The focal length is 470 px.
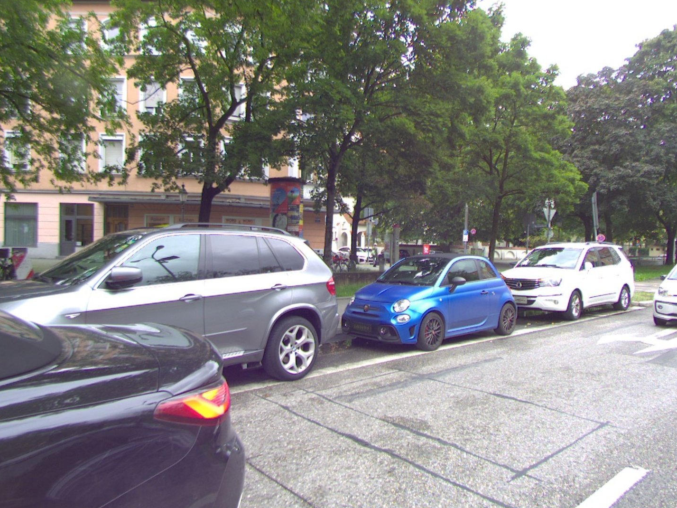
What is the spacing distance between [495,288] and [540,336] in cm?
117

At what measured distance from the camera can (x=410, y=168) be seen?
51.6ft

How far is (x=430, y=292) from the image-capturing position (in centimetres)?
737

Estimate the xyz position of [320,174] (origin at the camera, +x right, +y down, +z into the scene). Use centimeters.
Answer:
(-66, -280, 1712)

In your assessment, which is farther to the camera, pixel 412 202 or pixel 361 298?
pixel 412 202

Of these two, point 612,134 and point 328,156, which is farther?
point 612,134

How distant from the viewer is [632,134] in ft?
94.8

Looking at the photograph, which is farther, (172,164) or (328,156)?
(172,164)

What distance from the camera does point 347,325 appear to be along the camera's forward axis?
7.77 meters

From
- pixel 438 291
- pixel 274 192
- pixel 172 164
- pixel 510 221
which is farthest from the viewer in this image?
pixel 510 221

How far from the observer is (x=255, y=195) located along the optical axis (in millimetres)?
29983

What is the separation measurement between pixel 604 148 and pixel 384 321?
28475 mm

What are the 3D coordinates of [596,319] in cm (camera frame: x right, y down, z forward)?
(587, 143, 1080)

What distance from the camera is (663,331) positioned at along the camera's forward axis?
9.31 metres

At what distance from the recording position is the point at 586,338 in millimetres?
8400

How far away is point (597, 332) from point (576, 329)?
0.58 meters

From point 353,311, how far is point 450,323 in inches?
61.6

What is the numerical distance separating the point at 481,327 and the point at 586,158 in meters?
26.2

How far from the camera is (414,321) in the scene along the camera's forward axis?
709 cm

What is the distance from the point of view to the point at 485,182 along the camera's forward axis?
19.8 meters

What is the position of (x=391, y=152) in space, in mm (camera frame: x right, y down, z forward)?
(1687, -3152, 15218)

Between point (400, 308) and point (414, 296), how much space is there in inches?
11.1

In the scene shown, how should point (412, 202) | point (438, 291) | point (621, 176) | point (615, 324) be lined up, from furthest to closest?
point (621, 176), point (412, 202), point (615, 324), point (438, 291)
